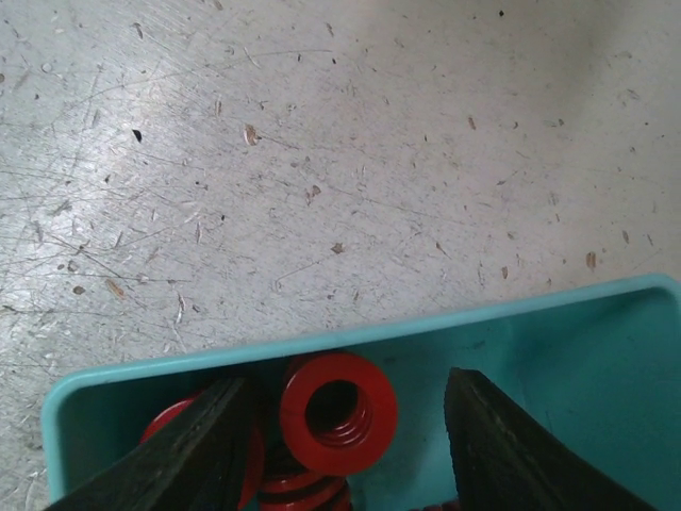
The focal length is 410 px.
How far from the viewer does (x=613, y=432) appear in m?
0.117

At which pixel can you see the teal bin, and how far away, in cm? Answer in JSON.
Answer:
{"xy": [426, 325], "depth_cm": 8.9}

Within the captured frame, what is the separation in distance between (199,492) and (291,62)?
145 millimetres

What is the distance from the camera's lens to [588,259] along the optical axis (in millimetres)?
169

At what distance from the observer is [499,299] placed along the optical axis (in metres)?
0.162

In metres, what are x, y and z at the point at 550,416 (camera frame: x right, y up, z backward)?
(0.075, -0.057, -0.143)

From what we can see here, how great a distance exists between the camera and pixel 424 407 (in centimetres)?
15.5

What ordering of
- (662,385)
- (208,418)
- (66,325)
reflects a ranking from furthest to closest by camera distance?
1. (66,325)
2. (662,385)
3. (208,418)

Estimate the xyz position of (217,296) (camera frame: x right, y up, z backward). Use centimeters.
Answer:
(-4.3, -1.5, -14.8)

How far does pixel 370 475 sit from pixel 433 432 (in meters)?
0.028

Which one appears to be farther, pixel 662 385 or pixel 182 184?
pixel 182 184

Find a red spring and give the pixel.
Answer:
(338, 413)

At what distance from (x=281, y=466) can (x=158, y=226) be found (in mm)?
90

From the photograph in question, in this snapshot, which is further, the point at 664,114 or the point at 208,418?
the point at 664,114

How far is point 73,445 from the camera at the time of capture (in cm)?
8.2

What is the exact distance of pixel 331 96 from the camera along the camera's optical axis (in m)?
0.159

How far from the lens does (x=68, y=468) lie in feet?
0.258

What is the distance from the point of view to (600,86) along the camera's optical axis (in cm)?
17.7

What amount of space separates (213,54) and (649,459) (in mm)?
187
